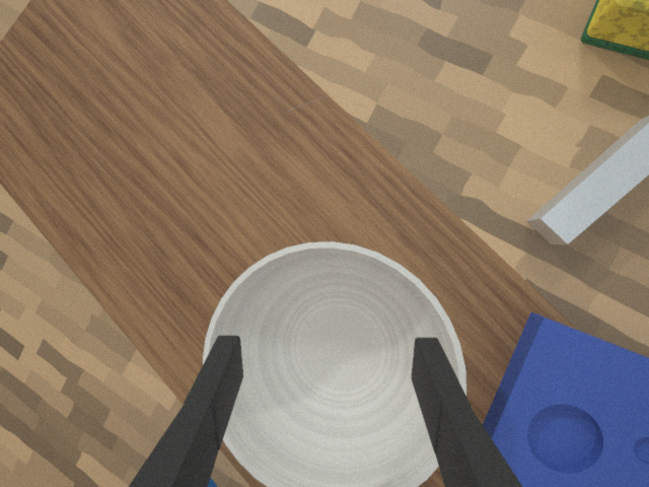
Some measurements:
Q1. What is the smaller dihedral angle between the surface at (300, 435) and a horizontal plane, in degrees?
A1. 55 deg

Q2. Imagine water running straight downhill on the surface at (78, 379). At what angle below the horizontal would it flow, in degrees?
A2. 0 deg

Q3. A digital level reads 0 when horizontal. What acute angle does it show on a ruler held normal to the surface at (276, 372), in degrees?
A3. 50 deg

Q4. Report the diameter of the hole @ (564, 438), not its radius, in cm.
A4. 3.5cm

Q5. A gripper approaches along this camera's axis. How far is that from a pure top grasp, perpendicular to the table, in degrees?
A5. 11 deg

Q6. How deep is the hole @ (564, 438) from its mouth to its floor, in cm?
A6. 0.7cm

